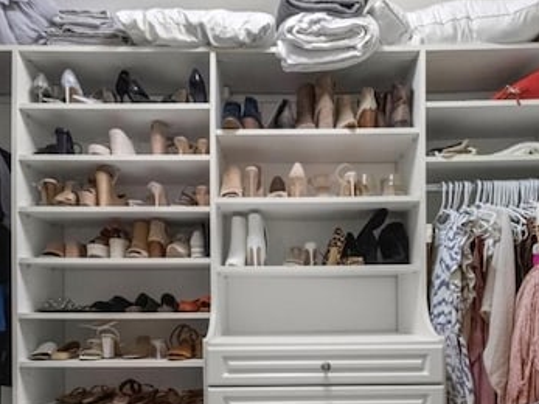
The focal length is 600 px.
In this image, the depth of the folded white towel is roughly six feet.
